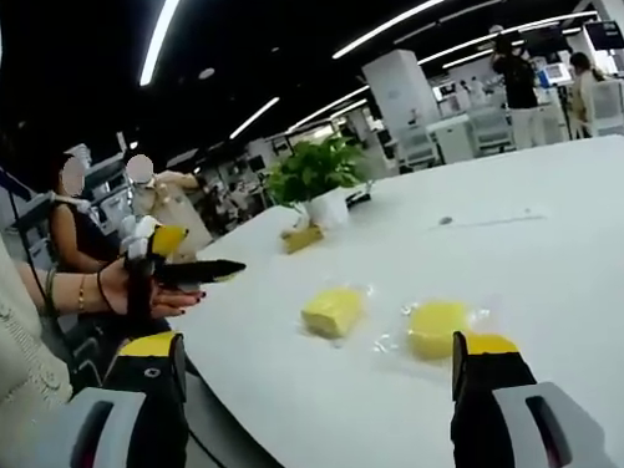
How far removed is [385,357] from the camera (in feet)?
1.043

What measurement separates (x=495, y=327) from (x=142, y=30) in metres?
2.999

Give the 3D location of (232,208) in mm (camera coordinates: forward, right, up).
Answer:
(5623, -1766, 555)

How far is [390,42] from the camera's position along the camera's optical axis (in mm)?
4270

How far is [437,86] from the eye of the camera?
4.834 metres

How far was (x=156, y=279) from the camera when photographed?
0.309 metres

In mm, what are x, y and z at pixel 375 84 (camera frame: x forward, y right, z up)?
(4932, 1373, 3254)

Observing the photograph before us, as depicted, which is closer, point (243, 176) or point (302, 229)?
point (302, 229)

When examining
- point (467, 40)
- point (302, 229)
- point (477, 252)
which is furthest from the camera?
point (467, 40)

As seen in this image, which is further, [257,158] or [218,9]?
[257,158]

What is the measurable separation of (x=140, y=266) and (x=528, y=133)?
2991 mm

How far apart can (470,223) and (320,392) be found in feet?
1.557

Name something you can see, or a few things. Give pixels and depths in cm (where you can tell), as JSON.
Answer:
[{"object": "potted plant", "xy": [314, 177], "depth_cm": 82.6}, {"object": "white table", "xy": [566, 262]}, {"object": "square block", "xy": [331, 311], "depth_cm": 40.8}, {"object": "round block", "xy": [440, 327], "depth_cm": 27.2}]

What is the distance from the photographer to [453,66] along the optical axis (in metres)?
4.487

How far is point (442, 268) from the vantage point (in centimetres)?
43.6

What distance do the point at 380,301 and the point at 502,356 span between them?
38.6 centimetres

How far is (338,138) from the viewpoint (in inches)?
35.30

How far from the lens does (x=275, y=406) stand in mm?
308
